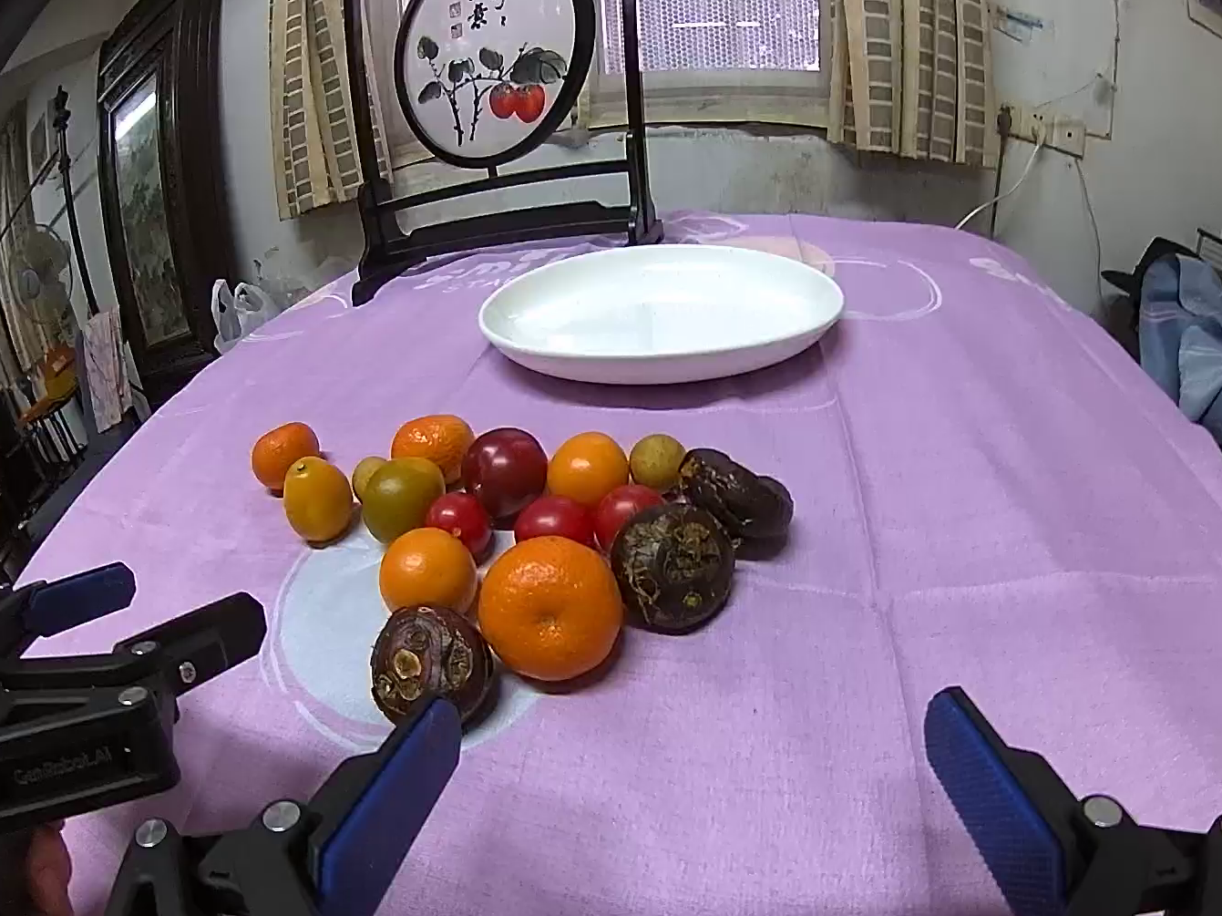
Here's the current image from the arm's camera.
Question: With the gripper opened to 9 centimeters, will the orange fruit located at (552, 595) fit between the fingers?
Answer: Yes.

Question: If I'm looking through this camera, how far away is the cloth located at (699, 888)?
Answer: It's roughly 12.5 centimeters from the lens.

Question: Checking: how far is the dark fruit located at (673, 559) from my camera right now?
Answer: Looks like 18.1 centimeters.

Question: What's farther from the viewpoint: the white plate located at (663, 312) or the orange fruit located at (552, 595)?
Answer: Probably the white plate.

